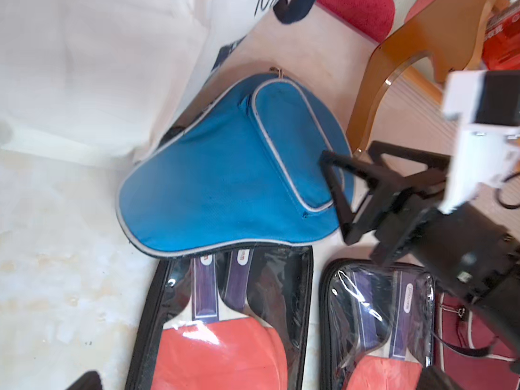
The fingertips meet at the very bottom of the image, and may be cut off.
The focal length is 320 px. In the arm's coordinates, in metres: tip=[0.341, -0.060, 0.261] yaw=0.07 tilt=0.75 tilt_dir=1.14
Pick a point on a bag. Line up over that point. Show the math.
Bag: pixel (231, 185)
Where the gripper would land: (158, 301)
Offset right in the picture: about 0.060 m
Offset up in the picture: about 0.105 m
Picture right, in the arm's axes = (cos(yaw), sin(yaw)) = (cos(0.07), sin(0.07)) = (0.998, 0.070)
Picture up, in the arm's axes = (-sin(yaw), cos(yaw)) = (-0.070, 0.998)
Move = offset right * picture right + offset up * picture up = 0.060 * (0.998, 0.070) + 0.105 * (-0.070, 0.998) = (0.053, 0.109) m
Target = tip + move = (0.341, -0.060) + (0.053, 0.109) = (0.394, 0.049) m
Distance to move = sqrt(0.053^2 + 0.109^2) = 0.121 m
Lined up already (within 0.02 m)? 0.121 >= 0.02, so no
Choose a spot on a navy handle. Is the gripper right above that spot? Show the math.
Navy handle: pixel (206, 296)
Where the gripper would land: (158, 301)
Offset right in the picture: about 0.045 m
Offset up in the picture: about 0.004 m
Picture right, in the arm's axes = (cos(yaw), sin(yaw)) = (cos(0.07), sin(0.07)) = (0.998, 0.070)
Picture up, in the arm's axes = (-sin(yaw), cos(yaw)) = (-0.070, 0.998)
Move = offset right * picture right + offset up * picture up = 0.045 * (0.998, 0.070) + 0.004 * (-0.070, 0.998) = (0.045, 0.007) m
Target = tip + move = (0.341, -0.060) + (0.045, 0.007) = (0.386, -0.053) m
Distance to move = sqrt(0.045^2 + 0.007^2) = 0.046 m
Lined up (within 0.02 m)? 0.046 >= 0.02, so no
